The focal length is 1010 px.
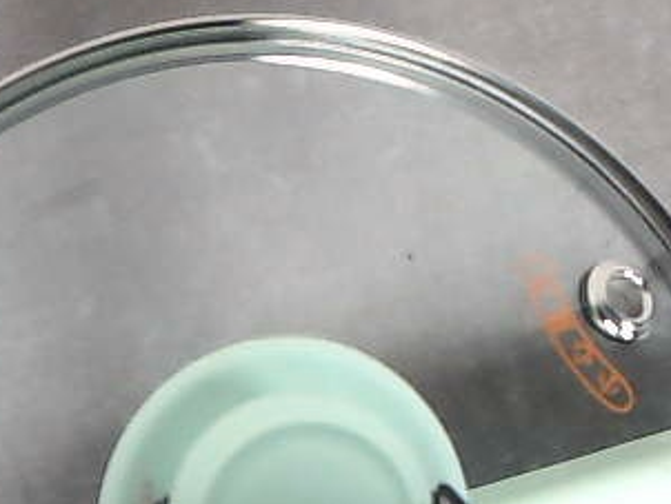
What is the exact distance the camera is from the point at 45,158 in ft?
1.228

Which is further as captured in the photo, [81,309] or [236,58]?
[81,309]

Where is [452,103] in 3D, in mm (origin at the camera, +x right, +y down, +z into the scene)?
(18, -23, 159)

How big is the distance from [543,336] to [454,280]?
0.127 ft

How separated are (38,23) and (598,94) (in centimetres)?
21.8

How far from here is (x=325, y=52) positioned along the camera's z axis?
158 millimetres

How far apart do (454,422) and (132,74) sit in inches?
9.63

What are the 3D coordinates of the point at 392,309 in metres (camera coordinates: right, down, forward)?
(0.021, 0.022, 0.375)

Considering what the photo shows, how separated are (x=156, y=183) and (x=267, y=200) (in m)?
0.042

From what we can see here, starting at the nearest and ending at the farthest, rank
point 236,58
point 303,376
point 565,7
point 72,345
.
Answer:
point 303,376, point 236,58, point 72,345, point 565,7

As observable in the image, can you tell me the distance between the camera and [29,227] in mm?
365

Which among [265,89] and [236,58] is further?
[265,89]

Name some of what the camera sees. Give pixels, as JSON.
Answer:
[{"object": "glass lid", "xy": [245, 396]}]

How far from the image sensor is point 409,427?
0.114 metres

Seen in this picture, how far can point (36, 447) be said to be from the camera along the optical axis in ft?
1.146

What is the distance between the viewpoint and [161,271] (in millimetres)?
367

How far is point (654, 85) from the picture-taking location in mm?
406

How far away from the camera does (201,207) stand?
37.4cm
